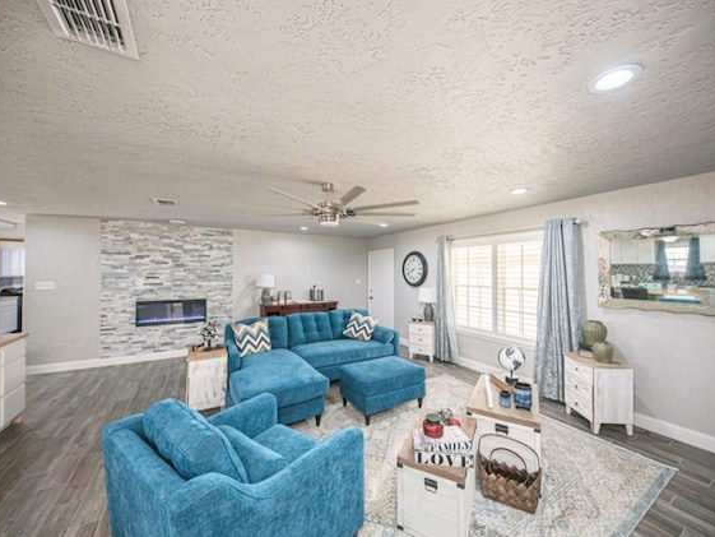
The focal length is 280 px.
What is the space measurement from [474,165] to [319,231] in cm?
416

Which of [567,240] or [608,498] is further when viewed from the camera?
[567,240]

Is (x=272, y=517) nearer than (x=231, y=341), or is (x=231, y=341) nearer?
(x=272, y=517)

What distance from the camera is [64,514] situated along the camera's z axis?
1.80 m

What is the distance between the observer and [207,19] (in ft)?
3.15

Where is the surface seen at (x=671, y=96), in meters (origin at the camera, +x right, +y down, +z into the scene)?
(1.54, -0.85, 1.43)

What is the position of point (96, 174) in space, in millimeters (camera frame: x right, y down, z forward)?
(-2309, -833, 2469)

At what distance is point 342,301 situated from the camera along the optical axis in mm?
6827

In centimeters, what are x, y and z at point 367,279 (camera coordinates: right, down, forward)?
(24, 29, 714)

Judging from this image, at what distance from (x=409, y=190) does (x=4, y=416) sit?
4.35 metres

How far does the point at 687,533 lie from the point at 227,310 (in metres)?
5.96

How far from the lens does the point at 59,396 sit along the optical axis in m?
3.47

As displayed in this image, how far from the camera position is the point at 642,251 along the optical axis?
2.89 metres

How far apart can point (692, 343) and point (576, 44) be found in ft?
10.2

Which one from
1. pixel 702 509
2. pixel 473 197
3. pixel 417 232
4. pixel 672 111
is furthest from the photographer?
pixel 417 232

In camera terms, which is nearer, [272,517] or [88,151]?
[272,517]

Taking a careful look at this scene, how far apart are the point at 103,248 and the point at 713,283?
7.55 meters

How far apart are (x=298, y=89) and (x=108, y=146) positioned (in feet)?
5.11

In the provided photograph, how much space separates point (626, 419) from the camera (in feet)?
9.03

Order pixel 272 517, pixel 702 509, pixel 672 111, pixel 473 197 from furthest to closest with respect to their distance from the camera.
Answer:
1. pixel 473 197
2. pixel 702 509
3. pixel 672 111
4. pixel 272 517

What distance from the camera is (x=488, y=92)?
1383mm

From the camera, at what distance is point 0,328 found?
17.7 feet

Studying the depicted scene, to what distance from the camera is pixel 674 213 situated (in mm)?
2725
